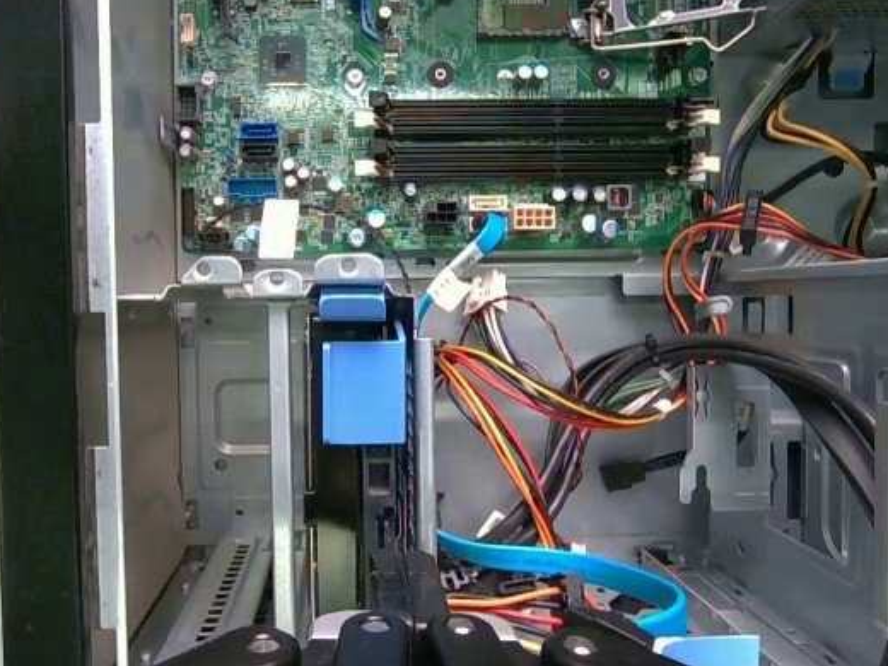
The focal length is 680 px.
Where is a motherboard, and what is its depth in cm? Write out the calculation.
Location: (390, 69)
Edges: (178, 79), (709, 79)
Apparent size = 709 − 178 = 531 px
True size ≈ 24.4 cm
Depth = focal length × true size / apparent size = 680 × 24.4 / 531 = 31.2 cm
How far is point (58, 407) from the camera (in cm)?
15.5
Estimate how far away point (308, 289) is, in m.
0.172
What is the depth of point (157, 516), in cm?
27.0
